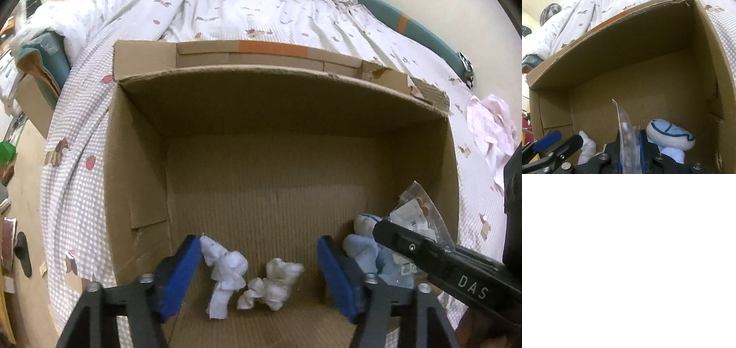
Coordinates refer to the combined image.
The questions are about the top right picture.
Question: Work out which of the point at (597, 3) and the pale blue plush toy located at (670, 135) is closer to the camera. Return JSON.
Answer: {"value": "pale blue plush toy located at (670, 135)"}

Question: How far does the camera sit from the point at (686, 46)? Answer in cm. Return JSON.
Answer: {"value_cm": 14.8}

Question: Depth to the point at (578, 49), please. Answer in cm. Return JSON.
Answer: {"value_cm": 12.1}

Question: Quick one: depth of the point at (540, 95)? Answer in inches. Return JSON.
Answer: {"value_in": 7.8}

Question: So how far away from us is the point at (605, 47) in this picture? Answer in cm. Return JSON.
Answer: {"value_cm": 13.1}

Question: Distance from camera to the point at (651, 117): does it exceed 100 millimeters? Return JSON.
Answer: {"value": true}

